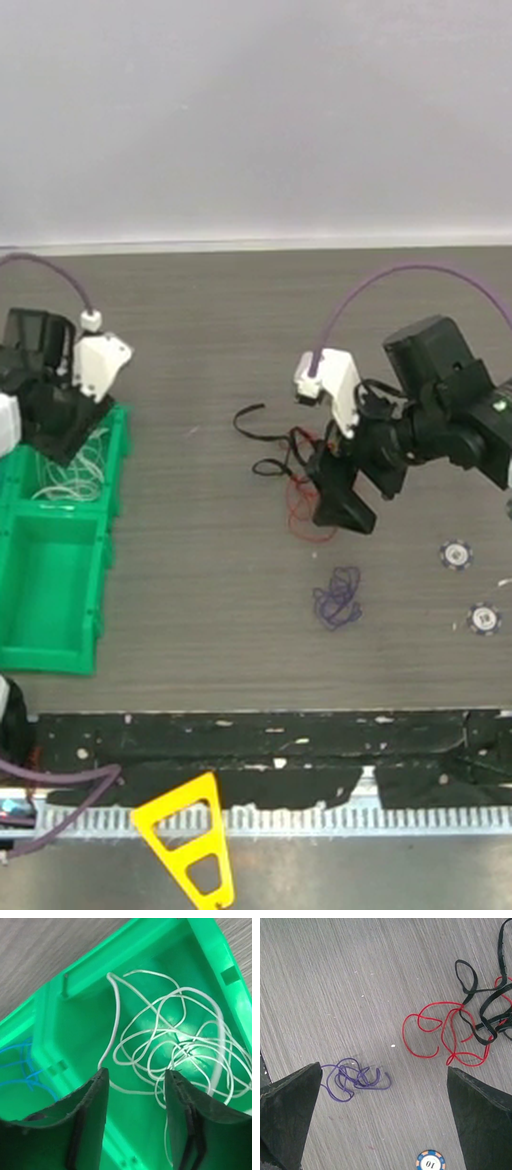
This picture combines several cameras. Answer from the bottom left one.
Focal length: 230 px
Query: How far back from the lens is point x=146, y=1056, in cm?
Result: 20.9 cm
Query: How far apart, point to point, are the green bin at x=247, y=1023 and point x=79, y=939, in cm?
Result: 15.4 cm
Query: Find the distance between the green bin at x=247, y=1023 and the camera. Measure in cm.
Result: 10.4 cm
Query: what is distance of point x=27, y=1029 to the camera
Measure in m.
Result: 0.194 m
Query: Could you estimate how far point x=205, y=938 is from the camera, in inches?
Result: 3.9 in
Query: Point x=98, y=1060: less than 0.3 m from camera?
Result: Yes
